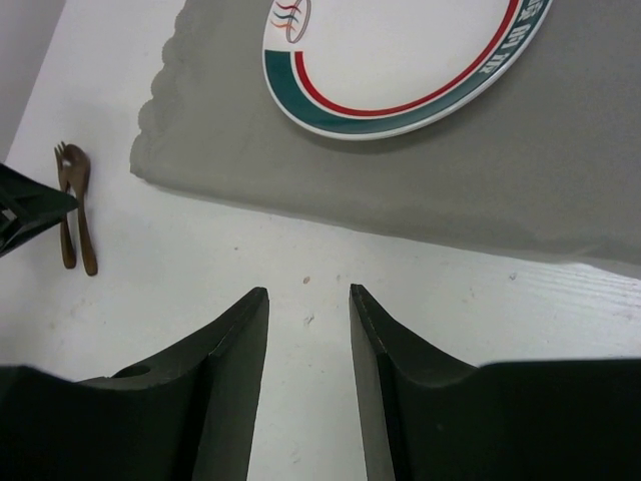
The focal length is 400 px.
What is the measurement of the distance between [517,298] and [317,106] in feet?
0.582

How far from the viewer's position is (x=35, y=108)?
1.763 feet

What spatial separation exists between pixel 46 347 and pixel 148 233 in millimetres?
171

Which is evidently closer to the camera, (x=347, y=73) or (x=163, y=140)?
(x=347, y=73)

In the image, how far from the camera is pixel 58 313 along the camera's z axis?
1.324 feet

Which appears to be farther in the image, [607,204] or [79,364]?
[79,364]

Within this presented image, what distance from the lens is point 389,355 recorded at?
8.1 centimetres

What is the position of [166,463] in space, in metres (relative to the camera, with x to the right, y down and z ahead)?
(-0.024, 0.034, 0.060)

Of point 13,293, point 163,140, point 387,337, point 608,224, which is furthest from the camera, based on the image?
point 13,293

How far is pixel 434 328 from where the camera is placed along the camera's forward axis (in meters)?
0.226

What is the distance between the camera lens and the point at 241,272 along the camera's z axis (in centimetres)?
30.1

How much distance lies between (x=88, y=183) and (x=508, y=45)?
420 millimetres

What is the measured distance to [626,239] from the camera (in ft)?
0.595

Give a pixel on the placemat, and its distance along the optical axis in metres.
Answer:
(501, 171), 0.218 metres

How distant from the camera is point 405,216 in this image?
24.2cm

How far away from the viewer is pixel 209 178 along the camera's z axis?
0.328 meters

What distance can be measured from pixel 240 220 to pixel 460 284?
17.3 centimetres

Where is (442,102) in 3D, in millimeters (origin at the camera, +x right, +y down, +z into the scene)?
(69, -81, 227)
